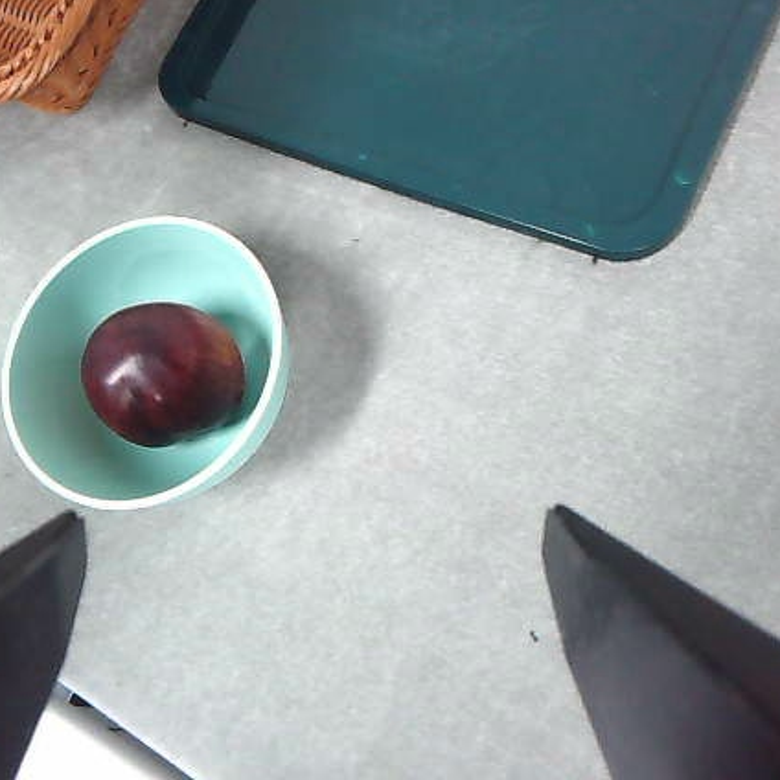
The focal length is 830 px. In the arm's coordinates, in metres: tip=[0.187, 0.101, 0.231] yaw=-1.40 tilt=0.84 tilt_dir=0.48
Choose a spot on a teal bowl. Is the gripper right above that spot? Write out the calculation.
Teal bowl: at (61, 361)
Going straight down, the gripper lands at: (497, 638)
Gap right in the image ≈ -0.174 m
Gap up in the image ≈ 0.114 m
Image right, in the arm's axes = (cos(yaw), sin(yaw)) = (cos(-1.40), sin(-1.40)) = (0.170, -0.985)
Image up, in the arm's axes = (-sin(yaw), cos(yaw)) = (0.985, 0.170)
Move = gap right × image right + gap up × image up = -0.174 × (0.170, -0.985) + 0.114 × (0.985, 0.170) = (0.083, 0.191) m
New position = tip + move = (0.187, 0.101) + (0.083, 0.191) = (0.270, 0.292) m
Distance to move = √(0.083² + 0.191²) = 0.208 m
Lined up (within 0.02 m)? 0.208 ≥ 0.02, so no
